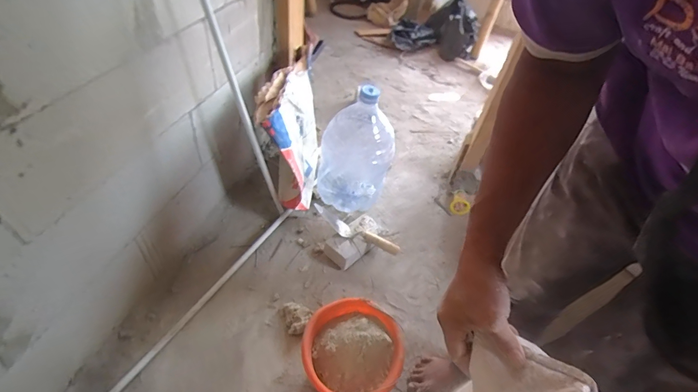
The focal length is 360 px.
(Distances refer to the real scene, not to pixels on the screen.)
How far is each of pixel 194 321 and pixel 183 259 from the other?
199mm

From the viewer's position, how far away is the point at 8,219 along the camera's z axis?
57.2 cm

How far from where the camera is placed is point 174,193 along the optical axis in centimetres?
97.2

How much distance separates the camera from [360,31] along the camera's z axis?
7.267ft

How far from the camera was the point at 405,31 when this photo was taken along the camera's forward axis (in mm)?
2057

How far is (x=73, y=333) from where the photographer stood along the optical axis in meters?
0.767

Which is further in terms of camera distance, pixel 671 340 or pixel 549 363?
pixel 549 363

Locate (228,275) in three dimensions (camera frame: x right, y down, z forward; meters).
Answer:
(-0.354, 0.234, 1.059)

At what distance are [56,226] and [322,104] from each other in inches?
48.47

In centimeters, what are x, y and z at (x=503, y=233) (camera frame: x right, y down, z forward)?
(16.7, 4.1, 39.0)

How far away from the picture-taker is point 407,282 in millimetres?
1098

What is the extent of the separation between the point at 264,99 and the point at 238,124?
197mm

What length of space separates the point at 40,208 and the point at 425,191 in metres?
1.143

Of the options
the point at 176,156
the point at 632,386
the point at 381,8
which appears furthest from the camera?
the point at 381,8

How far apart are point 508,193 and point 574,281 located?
31.7cm

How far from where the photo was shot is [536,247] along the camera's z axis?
0.593 meters

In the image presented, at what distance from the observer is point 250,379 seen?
34.34 inches

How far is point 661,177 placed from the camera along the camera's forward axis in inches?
16.34

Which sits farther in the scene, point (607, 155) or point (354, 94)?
point (354, 94)

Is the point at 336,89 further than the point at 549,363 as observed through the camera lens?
Yes

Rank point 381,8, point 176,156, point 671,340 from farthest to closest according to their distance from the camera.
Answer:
point 381,8 > point 176,156 > point 671,340

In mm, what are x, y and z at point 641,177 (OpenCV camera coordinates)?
(352, -22, 436)

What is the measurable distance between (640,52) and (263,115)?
883 mm
